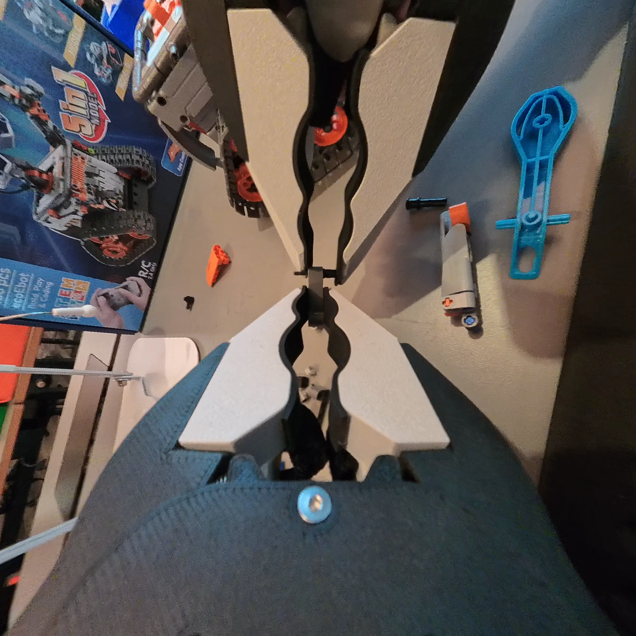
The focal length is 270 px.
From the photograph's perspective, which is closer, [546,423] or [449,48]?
[449,48]

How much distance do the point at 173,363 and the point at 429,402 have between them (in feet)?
1.017

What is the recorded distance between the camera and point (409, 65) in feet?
0.268

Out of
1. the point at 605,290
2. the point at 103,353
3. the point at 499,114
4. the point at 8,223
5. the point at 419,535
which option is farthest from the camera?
the point at 103,353

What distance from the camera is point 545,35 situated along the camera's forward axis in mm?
151

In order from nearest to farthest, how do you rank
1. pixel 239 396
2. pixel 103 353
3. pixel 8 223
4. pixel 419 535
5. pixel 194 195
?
pixel 419 535
pixel 239 396
pixel 8 223
pixel 194 195
pixel 103 353

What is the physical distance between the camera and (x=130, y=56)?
0.301 m

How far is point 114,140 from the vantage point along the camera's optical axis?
0.305 meters

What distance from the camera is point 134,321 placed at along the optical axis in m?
0.366

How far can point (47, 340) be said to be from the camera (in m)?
2.652

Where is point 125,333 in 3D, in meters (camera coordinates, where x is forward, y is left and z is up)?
(0.363, 0.259, -0.021)

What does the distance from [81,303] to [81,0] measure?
10.865 feet

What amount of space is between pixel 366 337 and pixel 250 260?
20.0 cm

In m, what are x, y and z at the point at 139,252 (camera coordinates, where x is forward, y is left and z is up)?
(0.350, 0.231, 0.085)

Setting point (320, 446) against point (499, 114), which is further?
point (499, 114)

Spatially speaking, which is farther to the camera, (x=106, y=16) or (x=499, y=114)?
(x=106, y=16)

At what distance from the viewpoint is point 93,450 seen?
405 millimetres

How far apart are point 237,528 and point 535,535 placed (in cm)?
5.3

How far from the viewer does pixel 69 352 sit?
103.90 inches

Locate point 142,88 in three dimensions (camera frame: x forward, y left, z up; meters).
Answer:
(0.175, 0.114, 0.149)

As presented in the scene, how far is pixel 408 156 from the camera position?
0.098 meters

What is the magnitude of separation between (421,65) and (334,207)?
0.138 m

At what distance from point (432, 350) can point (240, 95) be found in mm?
150
